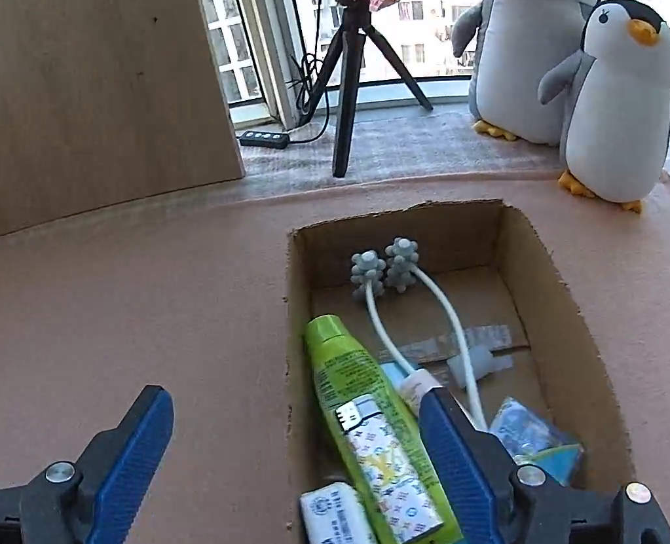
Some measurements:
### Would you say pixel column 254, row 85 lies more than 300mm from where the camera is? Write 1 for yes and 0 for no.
1

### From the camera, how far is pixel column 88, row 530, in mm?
50mm.

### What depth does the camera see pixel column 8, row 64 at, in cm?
Roughly 30.8cm.

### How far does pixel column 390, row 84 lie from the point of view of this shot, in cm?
Maybe 54.4cm.

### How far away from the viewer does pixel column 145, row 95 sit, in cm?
Maybe 37.8cm.

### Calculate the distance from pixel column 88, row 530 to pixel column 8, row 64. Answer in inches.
Approximately 20.1in.

